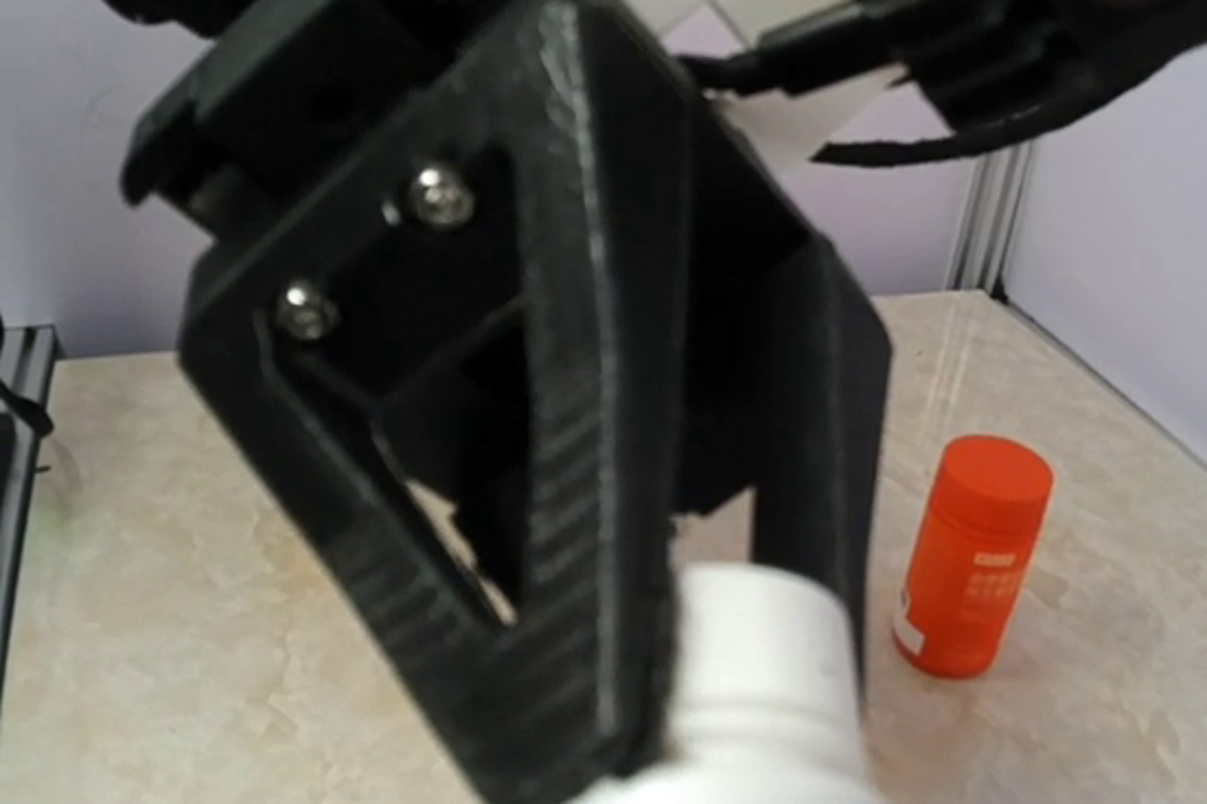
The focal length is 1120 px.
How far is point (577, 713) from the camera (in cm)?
8.2
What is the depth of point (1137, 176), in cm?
80.5
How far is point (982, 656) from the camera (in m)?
0.507
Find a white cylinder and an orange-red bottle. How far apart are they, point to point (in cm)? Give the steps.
White cylinder: pixel (767, 754), depth ≈ 8.0 cm
Orange-red bottle: pixel (991, 496), depth ≈ 46.6 cm
Offset in the image plane ≈ 13.2 cm
Depth offset = 46.6 − 8.0 = 38.6 cm
Straight-line distance = √(offset in the image plane² + depth offset²) = √(13.2² + 38.6²) = 40.8 cm
